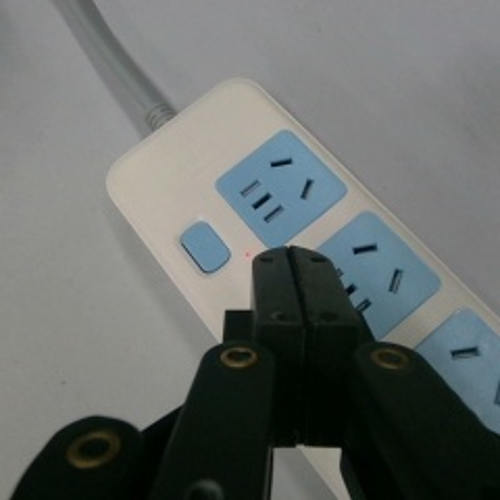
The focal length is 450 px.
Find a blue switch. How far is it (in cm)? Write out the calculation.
Location: (203, 244)
Edge pixels: (191, 228), (220, 266)
Size in the image = √((220 − 191)² + (266 − 228)²) = 48 px
Actual size ≈ 1.7 cm
Distance = focal length × actual size ÷ size in the image = 450 × 1.7 ÷ 48 = 15.9 cm
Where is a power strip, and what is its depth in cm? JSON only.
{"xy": [230, 188], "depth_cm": 15.9}
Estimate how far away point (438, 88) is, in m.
0.19
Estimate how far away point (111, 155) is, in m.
0.21
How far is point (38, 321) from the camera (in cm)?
18.5
